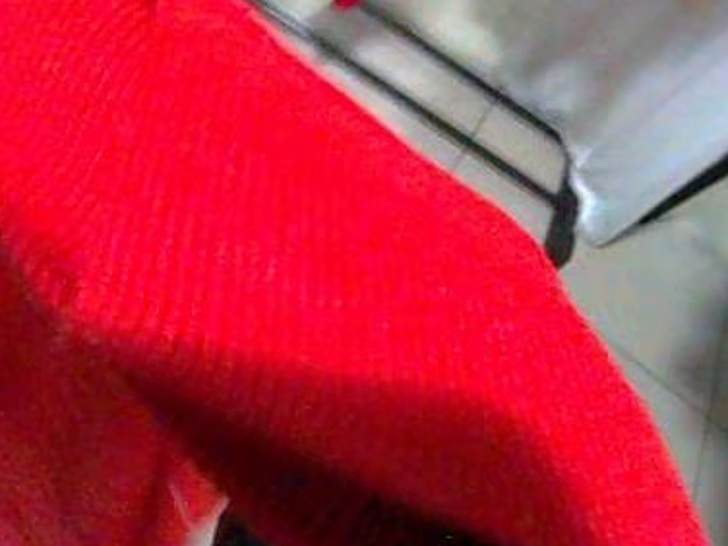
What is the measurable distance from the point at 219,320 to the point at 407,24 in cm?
118.6

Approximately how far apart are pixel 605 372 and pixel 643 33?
104.4cm

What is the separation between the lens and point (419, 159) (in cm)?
7.1

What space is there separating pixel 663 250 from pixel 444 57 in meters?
0.45

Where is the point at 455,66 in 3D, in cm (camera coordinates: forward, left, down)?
(117.0, -14.1, -31.7)

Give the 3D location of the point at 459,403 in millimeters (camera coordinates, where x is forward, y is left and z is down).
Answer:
(62, -8, 10)

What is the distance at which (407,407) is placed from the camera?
0.06 m

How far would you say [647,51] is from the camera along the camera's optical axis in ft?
3.29

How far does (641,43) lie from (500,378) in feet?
3.46

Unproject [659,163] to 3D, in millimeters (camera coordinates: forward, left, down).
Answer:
(1018, -390, -145)

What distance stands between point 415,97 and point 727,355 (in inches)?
23.33

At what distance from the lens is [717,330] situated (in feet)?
3.84

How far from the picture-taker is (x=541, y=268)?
72 millimetres

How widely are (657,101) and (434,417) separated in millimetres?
1048

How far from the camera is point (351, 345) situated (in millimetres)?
62

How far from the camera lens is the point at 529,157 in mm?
1148

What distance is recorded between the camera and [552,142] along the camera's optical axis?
3.881 ft

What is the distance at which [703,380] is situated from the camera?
3.657 ft
